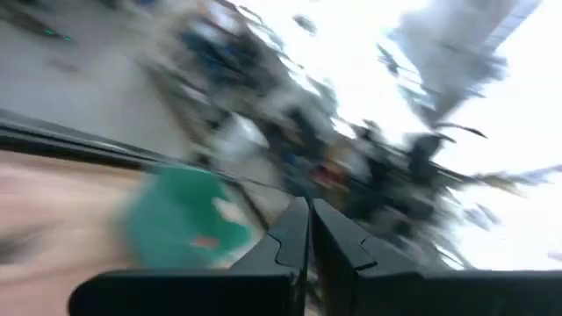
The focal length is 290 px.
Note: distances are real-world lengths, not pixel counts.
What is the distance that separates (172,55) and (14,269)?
442.7 cm

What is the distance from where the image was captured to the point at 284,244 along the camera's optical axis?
6.8 centimetres

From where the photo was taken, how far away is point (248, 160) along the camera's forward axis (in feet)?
13.48

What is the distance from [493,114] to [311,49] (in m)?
2.33

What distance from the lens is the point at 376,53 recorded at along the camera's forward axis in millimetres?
3647

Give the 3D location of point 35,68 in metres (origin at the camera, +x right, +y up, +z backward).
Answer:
(-1.706, 0.641, -1.938)

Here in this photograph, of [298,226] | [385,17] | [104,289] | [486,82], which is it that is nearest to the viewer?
[104,289]

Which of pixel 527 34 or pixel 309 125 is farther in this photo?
pixel 309 125

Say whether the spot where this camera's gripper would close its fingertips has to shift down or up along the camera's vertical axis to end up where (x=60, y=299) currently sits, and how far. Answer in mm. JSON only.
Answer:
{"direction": "down", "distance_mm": 95}

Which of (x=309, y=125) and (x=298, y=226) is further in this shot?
(x=309, y=125)

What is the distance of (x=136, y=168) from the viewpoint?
453mm

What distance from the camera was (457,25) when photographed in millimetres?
3178

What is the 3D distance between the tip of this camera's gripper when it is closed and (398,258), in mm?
50

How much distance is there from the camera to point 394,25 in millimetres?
3502

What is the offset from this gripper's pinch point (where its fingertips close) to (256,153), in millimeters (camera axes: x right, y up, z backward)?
(-392, 133, -3998)

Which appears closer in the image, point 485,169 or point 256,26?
point 485,169

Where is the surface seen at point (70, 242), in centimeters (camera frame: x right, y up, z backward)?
(-20.6, -7.9, -27.3)

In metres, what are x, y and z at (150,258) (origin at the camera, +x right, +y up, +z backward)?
(-0.145, -0.107, -0.309)

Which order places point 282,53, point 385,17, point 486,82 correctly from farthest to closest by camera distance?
point 282,53
point 385,17
point 486,82

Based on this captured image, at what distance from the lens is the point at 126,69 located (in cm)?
333.8

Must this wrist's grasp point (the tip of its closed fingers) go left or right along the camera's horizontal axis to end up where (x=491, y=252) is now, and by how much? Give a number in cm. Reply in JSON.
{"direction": "right", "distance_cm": 206.4}

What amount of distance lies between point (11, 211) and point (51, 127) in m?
1.88

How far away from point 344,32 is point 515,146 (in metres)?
2.38

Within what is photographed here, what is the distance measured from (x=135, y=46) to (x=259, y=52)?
67.62 inches

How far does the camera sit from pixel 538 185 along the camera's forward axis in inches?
108.02

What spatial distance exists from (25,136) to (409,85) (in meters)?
3.79

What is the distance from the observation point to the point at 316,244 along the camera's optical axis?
89mm
